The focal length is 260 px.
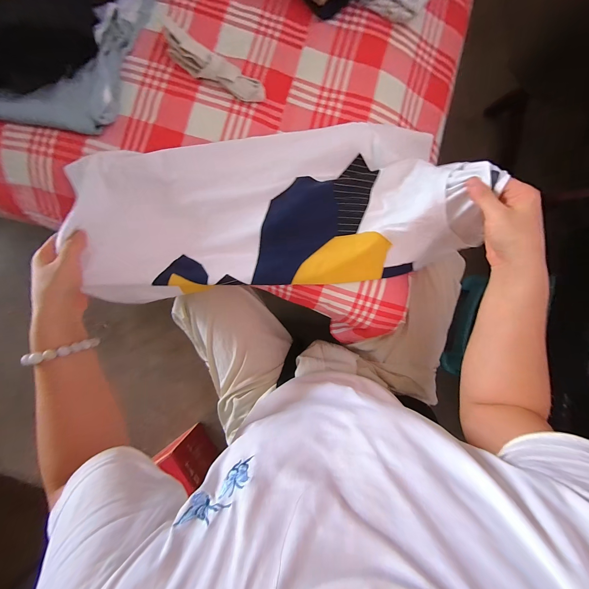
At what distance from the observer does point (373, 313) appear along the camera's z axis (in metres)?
0.413

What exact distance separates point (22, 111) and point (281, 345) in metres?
0.571

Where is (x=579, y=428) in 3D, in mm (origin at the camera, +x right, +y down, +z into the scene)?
(466, 219, 418)

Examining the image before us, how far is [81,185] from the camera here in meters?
0.379

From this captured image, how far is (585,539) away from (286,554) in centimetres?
19.0

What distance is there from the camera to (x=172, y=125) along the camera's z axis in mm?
404

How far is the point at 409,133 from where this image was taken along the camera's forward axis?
1.337 ft

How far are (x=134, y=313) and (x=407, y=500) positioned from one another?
3.037ft

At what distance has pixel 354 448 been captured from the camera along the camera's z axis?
250 millimetres

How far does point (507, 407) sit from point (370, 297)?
0.225m

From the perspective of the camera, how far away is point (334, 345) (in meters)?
0.522

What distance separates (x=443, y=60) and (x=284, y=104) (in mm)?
318

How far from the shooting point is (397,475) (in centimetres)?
21.6

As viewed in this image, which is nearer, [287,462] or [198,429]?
[287,462]

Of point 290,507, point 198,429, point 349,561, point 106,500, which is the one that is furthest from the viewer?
point 198,429

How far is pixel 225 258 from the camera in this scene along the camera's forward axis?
1.283ft

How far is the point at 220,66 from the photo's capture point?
1.284 feet

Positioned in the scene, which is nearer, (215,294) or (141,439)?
(215,294)

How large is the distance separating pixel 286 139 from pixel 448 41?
382 millimetres

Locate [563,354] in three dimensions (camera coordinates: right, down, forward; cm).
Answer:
(49.1, 11.0, 46.6)

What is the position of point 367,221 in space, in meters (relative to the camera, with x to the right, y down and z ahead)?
(0.110, -0.110, 0.384)

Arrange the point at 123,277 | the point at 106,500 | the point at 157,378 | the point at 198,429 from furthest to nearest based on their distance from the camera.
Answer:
the point at 157,378 > the point at 198,429 > the point at 123,277 > the point at 106,500

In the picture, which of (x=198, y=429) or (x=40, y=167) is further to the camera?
(x=198, y=429)
